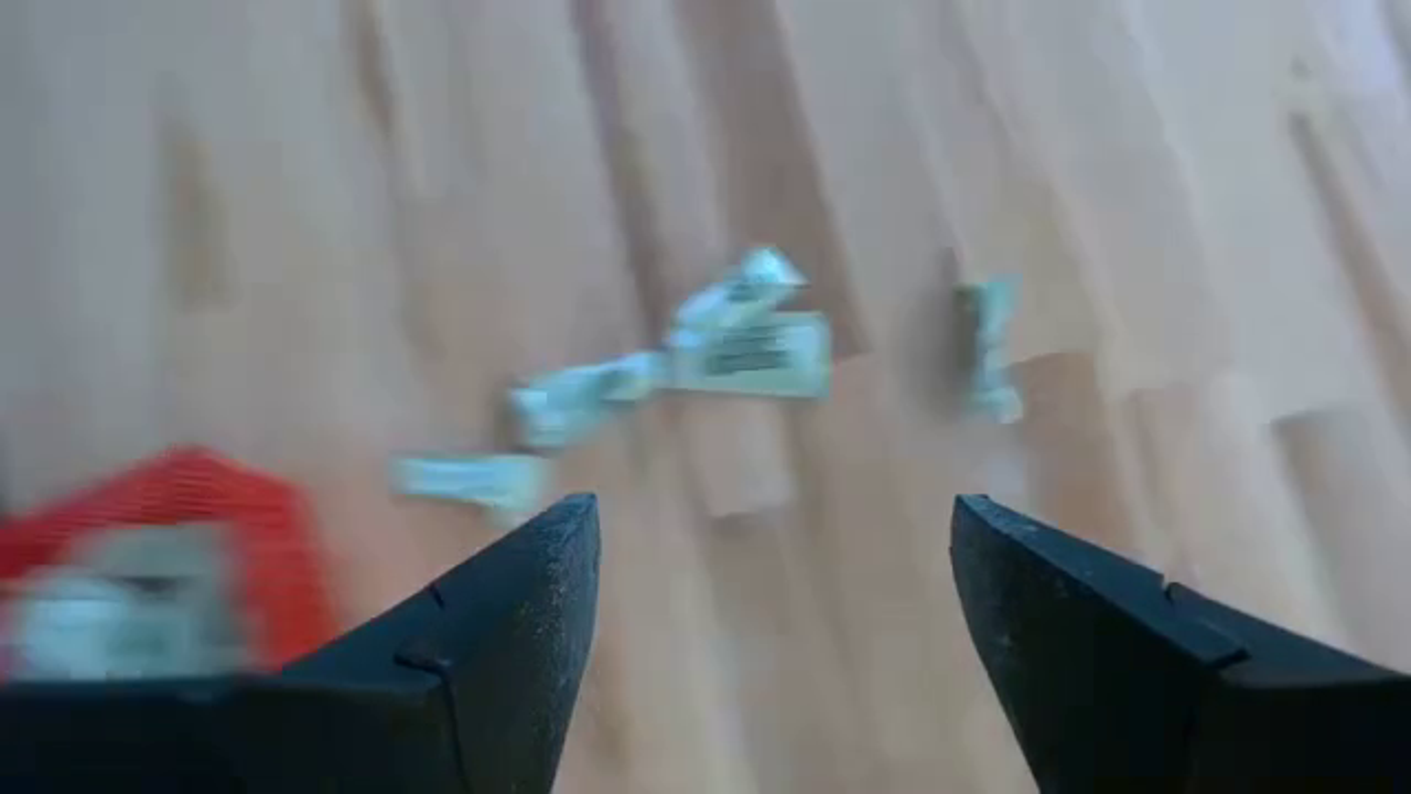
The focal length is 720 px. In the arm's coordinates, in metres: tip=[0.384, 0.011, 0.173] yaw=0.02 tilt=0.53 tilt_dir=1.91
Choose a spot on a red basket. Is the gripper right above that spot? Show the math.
Red basket: at (184, 486)
Spot straight below the gripper: (825, 509)
Error right in the image ~ -0.239 m
Error up in the image ~ 0.007 m
Image right, in the arm's axes = (cos(yaw), sin(yaw)) = (cos(0.02), sin(0.02)) = (1.000, 0.020)
Image up, in the arm's axes = (-sin(yaw), cos(yaw)) = (-0.020, 1.000)
Move = error right * image right + error up * image up = -0.239 * (1.000, 0.020) + 0.007 * (-0.020, 1.000) = (-0.239, 0.002) m
New position = tip + move = (0.384, 0.011) + (-0.239, 0.002) = (0.145, 0.013) m
Length of the move = sqrt((-0.239)**2 + 0.002**2) = 0.239 m
Lined up (within 0.02 m)? 0.239 >= 0.02, so no
